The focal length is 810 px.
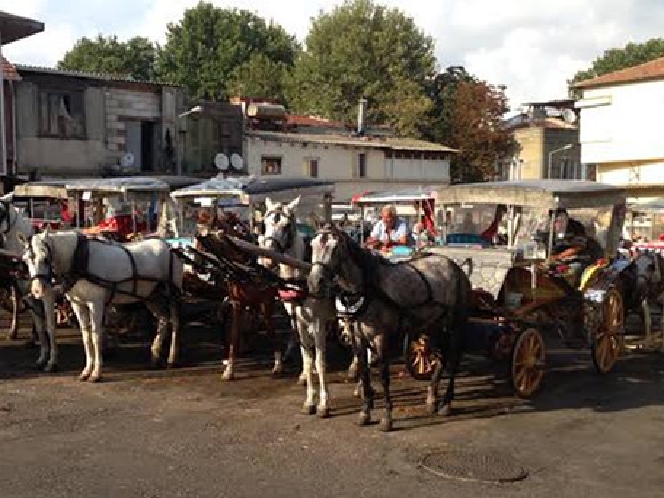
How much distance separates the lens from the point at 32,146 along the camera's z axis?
1050 inches

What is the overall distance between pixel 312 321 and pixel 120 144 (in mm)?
22461

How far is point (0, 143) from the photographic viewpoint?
68.1 feet

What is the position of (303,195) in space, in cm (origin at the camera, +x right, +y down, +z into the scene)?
(-43, -81, 1231)

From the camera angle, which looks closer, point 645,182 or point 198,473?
point 198,473

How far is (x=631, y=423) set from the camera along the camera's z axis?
8.63 meters

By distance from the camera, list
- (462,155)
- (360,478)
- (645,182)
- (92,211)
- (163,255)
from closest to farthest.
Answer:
1. (360,478)
2. (163,255)
3. (92,211)
4. (645,182)
5. (462,155)

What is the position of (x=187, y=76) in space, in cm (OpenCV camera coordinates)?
(-1087, -1296, 6059)

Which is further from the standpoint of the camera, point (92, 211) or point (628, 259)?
point (92, 211)

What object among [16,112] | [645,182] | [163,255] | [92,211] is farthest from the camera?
[645,182]

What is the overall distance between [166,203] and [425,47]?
45123 millimetres

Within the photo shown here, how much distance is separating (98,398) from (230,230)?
2.62 meters

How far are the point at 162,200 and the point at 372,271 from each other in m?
6.68

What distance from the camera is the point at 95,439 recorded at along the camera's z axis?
7.63m

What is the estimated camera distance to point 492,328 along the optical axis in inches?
364

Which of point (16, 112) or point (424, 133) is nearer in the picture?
point (16, 112)

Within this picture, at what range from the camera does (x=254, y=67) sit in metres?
56.8

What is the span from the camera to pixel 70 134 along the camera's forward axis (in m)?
27.9

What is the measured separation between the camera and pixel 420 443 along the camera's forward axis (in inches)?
304

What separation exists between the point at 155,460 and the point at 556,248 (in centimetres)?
593

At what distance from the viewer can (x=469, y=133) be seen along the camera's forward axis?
1952 inches

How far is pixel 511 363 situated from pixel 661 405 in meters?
1.83

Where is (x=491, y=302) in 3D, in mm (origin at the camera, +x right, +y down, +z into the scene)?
(1825, 610, 9432)
